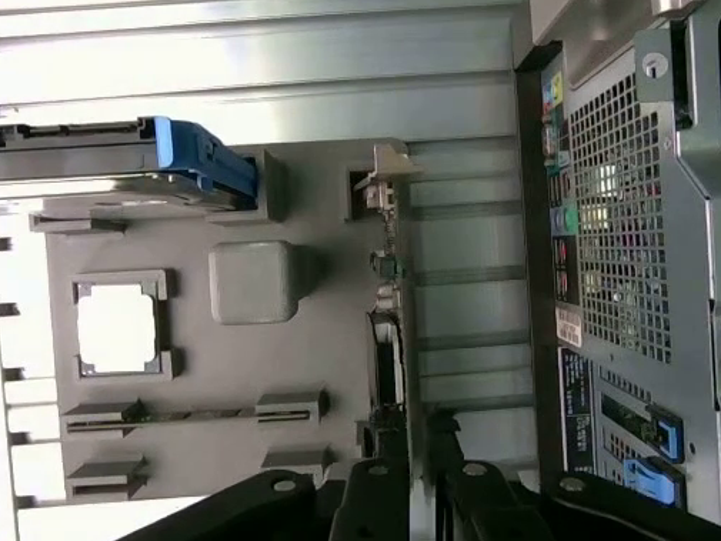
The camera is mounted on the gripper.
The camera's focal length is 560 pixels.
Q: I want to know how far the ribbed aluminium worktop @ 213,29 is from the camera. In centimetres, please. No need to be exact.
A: approx. 34cm
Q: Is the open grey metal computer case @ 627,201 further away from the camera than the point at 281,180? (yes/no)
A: no
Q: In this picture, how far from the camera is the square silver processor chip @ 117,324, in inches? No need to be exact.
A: approx. 13in
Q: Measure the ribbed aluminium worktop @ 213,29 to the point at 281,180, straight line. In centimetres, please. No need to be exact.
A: approx. 10cm
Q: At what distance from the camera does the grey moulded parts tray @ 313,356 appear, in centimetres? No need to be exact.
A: approx. 34cm
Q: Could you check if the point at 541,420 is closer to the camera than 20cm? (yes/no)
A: no
